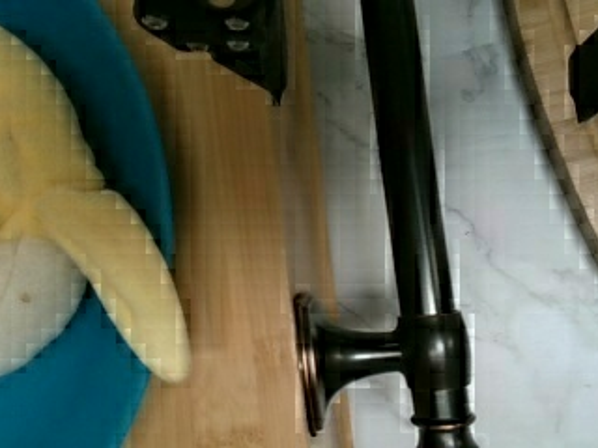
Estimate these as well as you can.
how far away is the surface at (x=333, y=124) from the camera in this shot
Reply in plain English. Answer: It's about 12.7 inches away.
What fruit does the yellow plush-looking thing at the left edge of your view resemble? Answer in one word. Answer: Banana
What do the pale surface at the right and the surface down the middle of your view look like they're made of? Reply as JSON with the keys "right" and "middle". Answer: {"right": "white marble with grey veins", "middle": "light brown wood"}
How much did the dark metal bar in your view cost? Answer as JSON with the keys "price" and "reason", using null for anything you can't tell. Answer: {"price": null, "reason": "I can't tell what it cost from a photo."}
